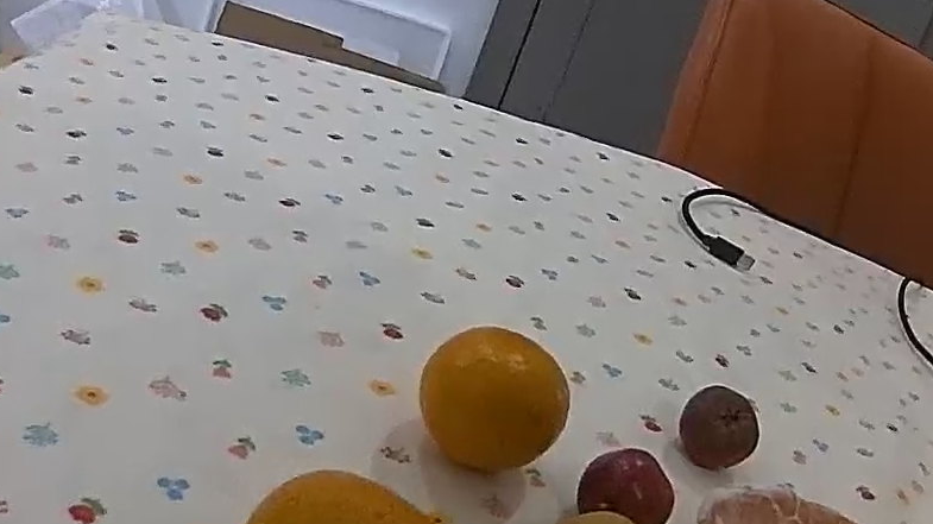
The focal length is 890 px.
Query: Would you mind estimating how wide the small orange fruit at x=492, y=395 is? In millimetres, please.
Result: Maybe 38 mm.
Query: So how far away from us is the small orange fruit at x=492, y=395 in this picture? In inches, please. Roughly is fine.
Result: The small orange fruit at x=492, y=395 sits about 8 in away.
